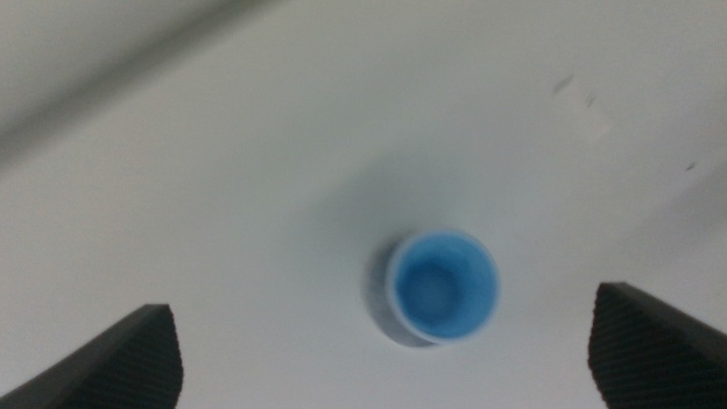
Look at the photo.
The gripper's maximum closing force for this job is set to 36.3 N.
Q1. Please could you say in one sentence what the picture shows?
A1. The picture shows a blue cup-like object on a light grey surface, viewed from above between two dark gripper fingers.

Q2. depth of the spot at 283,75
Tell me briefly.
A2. Maybe 0.485 m.

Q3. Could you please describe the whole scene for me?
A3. A blue, round, cup-like container sits on a plain, pale surface, seen from above. Two dark gripper fingers reach in from the lower corners, and a few small marks are visible on the surface towards the upper right. The image is rather blurry, with a darker band across the upper left corner.

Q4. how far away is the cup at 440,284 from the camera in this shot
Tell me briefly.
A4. Its depth is about 0.400 m.

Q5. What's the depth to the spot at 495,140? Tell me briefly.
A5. About 0.458 m from the camera.

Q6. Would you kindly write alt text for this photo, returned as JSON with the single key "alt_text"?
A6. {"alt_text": "Blurry overhead view of a blue cup on a pale surface, with dark gripper fingers at the lower corners"}

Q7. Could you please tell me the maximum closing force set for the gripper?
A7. 36.3 N

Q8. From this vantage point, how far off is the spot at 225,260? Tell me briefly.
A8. 0.430 m from the camera.

